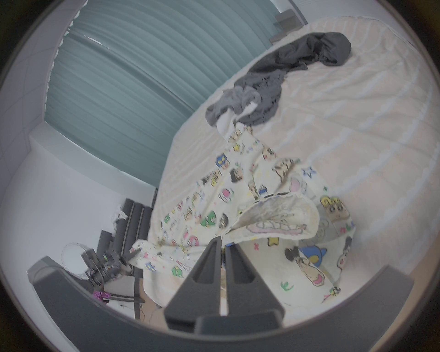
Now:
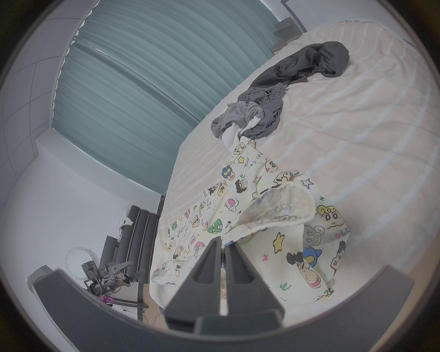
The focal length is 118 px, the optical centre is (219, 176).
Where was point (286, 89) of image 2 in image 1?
[284, 76]
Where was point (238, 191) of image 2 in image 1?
[233, 180]
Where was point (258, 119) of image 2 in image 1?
[255, 104]
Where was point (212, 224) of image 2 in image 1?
[205, 216]
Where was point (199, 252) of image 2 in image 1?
[193, 247]
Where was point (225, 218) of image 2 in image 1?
[219, 209]
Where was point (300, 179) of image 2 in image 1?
[301, 167]
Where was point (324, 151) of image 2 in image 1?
[326, 138]
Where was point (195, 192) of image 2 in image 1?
[188, 182]
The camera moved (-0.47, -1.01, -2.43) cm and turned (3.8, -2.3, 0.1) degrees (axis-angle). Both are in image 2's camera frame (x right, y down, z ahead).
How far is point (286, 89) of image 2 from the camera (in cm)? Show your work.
Match in image 1: (284, 76)
Lens distortion: too large to triangulate
Depth: about 37.1 cm
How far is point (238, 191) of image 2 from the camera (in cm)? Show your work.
Match in image 1: (233, 180)
Lens distortion: small
Without the rotation = (233, 180) rotated by (-3.8, 2.3, -0.1) degrees = (238, 188)
Shift in y = 188 - 191 = -3 px, too small to triangulate
Depth: about 31.7 cm
